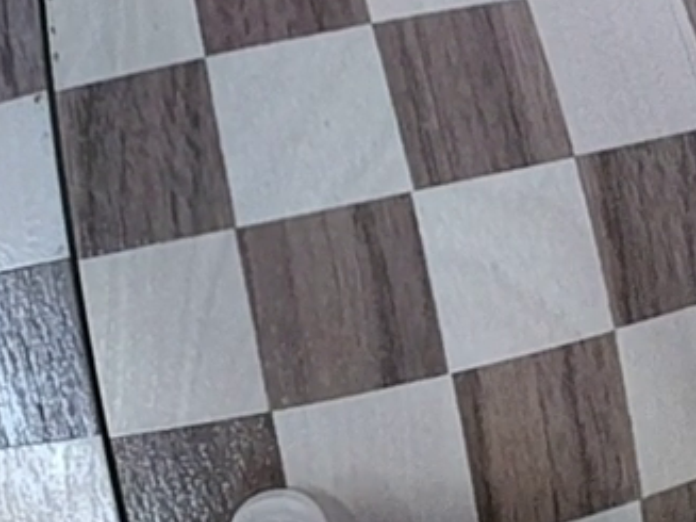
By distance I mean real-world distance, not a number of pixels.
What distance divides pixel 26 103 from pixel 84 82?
11 mm

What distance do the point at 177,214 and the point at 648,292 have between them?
0.270ft

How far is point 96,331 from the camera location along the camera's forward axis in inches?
4.54

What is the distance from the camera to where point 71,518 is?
11.2cm

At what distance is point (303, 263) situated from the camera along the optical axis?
0.387ft

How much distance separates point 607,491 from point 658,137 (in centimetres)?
6.3

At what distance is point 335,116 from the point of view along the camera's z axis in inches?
4.74

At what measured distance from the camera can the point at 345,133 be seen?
12.0cm

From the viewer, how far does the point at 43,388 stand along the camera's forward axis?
4.49 inches

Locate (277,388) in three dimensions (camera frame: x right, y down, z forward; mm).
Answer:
(-11, 21, 116)

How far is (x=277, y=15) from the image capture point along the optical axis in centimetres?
12.1

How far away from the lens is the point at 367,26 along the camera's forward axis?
0.400 feet

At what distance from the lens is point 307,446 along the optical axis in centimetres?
11.5

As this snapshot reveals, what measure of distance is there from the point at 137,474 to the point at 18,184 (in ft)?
0.18

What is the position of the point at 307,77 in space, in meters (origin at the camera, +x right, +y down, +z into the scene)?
(-0.007, -0.031, 0.121)

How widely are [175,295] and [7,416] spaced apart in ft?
0.12

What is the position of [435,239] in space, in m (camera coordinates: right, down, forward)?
(0.014, -0.003, 0.119)

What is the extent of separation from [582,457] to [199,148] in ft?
0.28
